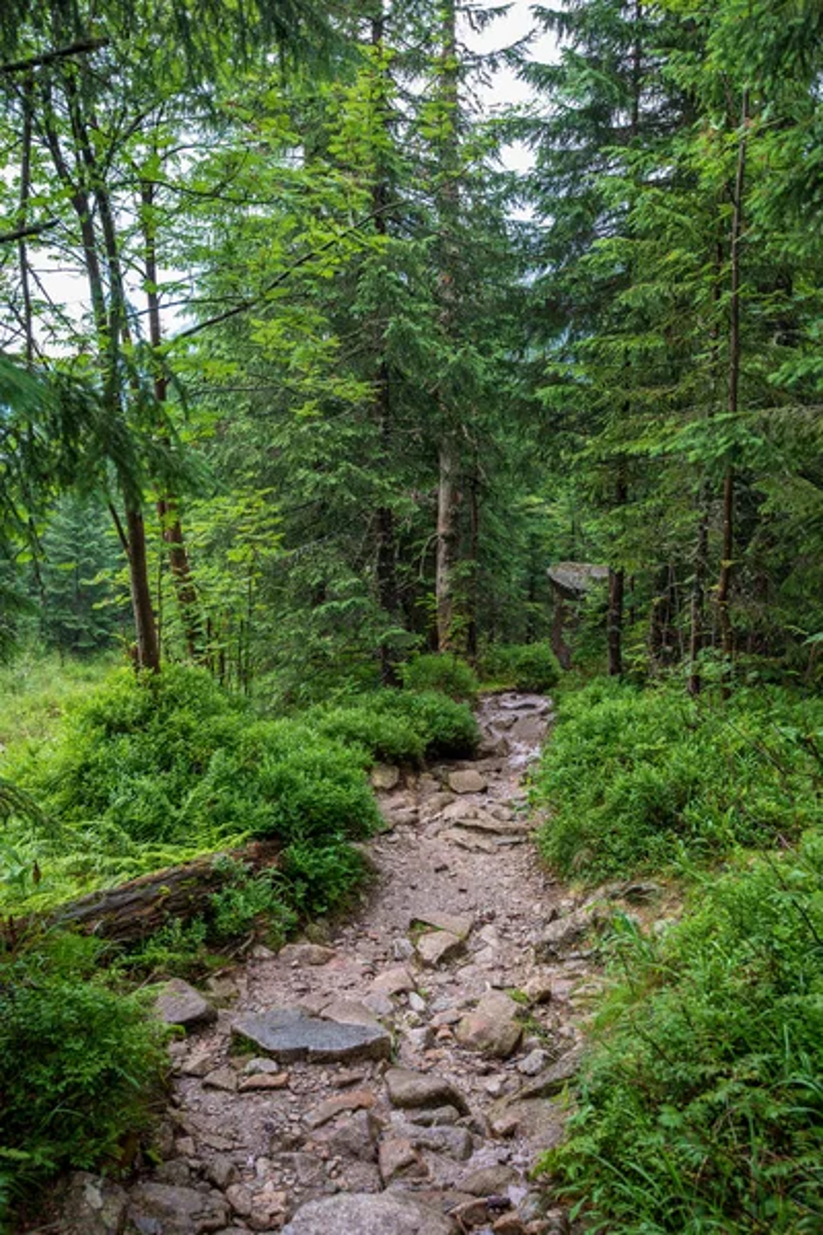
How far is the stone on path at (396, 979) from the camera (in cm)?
495.5
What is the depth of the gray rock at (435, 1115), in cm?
353.0
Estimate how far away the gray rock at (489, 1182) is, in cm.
303.5
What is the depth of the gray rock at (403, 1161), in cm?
318.9
